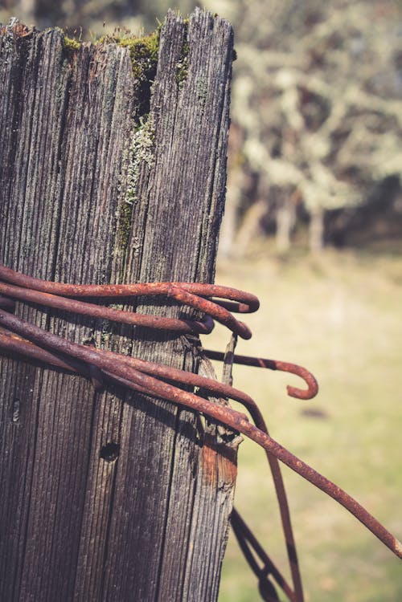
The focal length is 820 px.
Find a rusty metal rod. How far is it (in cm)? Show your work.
Pixel: (276, 367)
Edges: (205, 349), (317, 387)
Apparent span = √((317 − 205)² + (387 − 349)²) = 118 px
Physical span ≈ 6.0 cm
Distance = focal length × physical span ÷ apparent span = 820 × 6.0 ÷ 118 = 41.7 cm
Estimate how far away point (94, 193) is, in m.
0.37
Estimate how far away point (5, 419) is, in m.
0.38
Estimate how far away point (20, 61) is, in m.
0.36
